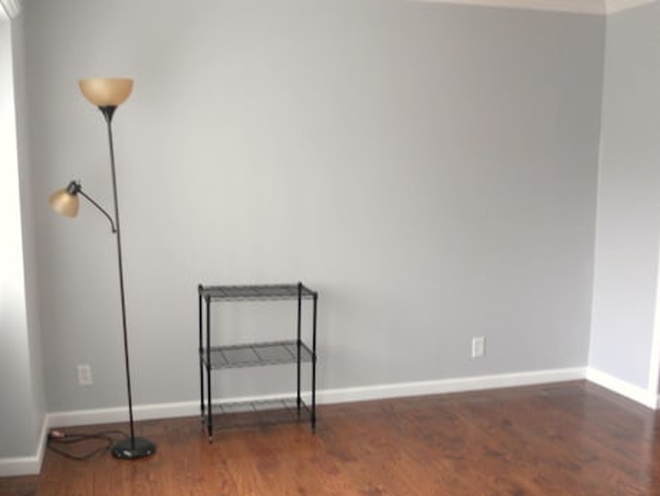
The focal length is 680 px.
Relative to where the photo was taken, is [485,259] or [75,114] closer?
[75,114]

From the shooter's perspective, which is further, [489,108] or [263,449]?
[489,108]

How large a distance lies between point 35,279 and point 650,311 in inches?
134

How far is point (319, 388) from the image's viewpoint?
3933 mm

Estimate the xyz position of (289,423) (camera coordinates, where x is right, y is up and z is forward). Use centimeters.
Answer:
(-22, -96, 367)

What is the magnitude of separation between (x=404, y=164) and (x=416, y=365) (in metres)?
1.21

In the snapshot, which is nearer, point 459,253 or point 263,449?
point 263,449

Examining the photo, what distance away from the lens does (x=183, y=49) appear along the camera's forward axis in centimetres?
350

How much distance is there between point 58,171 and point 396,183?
1.83m

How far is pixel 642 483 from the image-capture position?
3.03 m

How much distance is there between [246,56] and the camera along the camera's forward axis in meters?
3.60

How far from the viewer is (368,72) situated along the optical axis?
3816 mm

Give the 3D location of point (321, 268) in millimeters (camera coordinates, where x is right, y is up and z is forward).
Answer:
(-50, -116, 3851)

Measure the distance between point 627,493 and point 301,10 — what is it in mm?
2824

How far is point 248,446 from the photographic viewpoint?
11.0 feet

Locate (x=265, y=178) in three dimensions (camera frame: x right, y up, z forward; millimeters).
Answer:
(-353, 374, 3695)

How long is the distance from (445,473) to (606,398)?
154 cm

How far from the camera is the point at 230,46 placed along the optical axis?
3.57m

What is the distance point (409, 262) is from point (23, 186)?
6.99 ft

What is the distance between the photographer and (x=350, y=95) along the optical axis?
12.5ft

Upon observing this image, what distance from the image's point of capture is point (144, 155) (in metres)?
3.49
